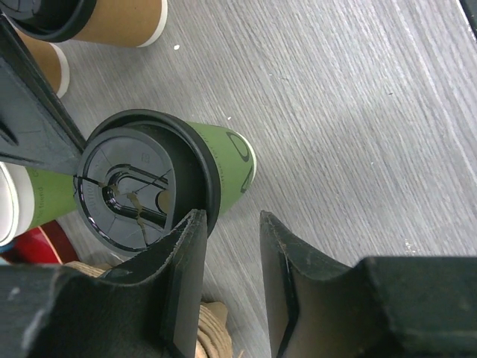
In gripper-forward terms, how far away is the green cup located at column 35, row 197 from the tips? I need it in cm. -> 5.8cm forward.
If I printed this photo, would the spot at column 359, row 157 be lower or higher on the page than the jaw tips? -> In the photo, the spot at column 359, row 157 appears higher than the jaw tips.
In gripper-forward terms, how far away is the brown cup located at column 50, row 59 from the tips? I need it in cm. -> 20.1cm forward.
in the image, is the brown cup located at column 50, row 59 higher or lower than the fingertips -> The brown cup located at column 50, row 59 is higher in the image.
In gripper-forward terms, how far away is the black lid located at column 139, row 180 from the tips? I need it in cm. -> 1.1cm forward.
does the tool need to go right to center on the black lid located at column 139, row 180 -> no
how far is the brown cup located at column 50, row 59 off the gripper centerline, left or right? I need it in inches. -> It comes to 7.3in to the left.
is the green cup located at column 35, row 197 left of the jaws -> yes
